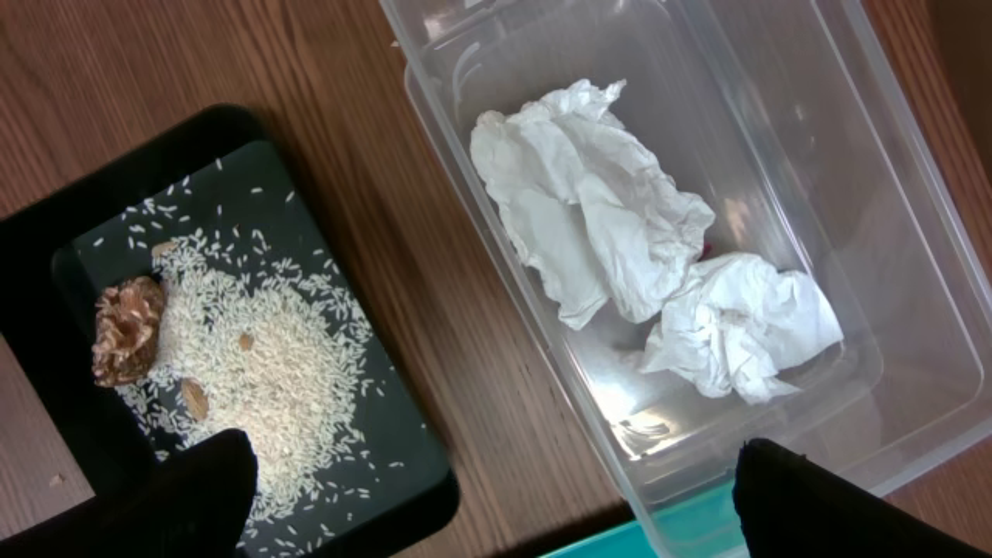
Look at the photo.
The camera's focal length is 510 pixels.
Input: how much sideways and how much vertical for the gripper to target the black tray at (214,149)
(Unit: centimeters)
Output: Left: 17.4 centimetres; up: 1.0 centimetres.
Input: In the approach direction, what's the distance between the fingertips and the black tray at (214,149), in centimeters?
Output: 23.9 centimetres.
